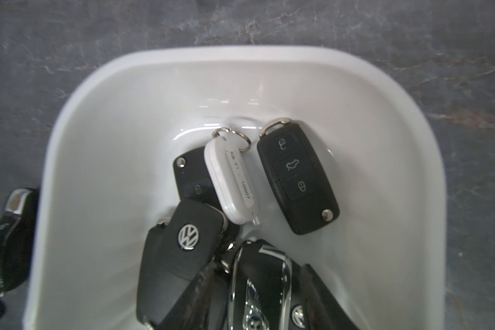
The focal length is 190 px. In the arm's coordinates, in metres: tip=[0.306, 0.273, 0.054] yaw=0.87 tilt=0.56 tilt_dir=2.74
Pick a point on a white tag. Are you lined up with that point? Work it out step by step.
White tag: at (229, 180)
Spot straight below the gripper: (258, 265)
Offset right in the picture ≈ -0.019 m
Offset up in the picture ≈ 0.041 m
Picture right, in the arm's axes = (cos(yaw), sin(yaw)) = (cos(0.87), sin(0.87)) = (0.645, 0.764)
Picture up, in the arm's axes = (-sin(yaw), cos(yaw)) = (-0.764, 0.645)
Move = offset right × picture right + offset up × picture up = -0.019 × (0.645, 0.764) + 0.041 × (-0.764, 0.645) = (-0.044, 0.012) m
Target = tip + move = (0.306, 0.273) + (-0.044, 0.012) = (0.262, 0.285) m
Distance to move = √((-0.044)² + 0.012²) = 0.046 m
Lined up (within 0.02 m)? 0.046 ≥ 0.02, so no
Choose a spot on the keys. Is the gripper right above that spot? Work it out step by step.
Keys: at (299, 178)
Spot straight below the gripper: (258, 265)
Offset right in the picture ≈ 0.021 m
Offset up in the picture ≈ 0.043 m
Picture right, in the arm's axes = (cos(yaw), sin(yaw)) = (cos(0.87), sin(0.87)) = (0.645, 0.764)
Picture up, in the arm's axes = (-sin(yaw), cos(yaw)) = (-0.764, 0.645)
Move = offset right × picture right + offset up × picture up = 0.021 × (0.645, 0.764) + 0.043 × (-0.764, 0.645) = (-0.019, 0.044) m
Target = tip + move = (0.306, 0.273) + (-0.019, 0.044) = (0.287, 0.317) m
Distance to move = √((-0.019)² + 0.044²) = 0.048 m
Lined up (within 0.02 m)? 0.048 ≥ 0.02, so no
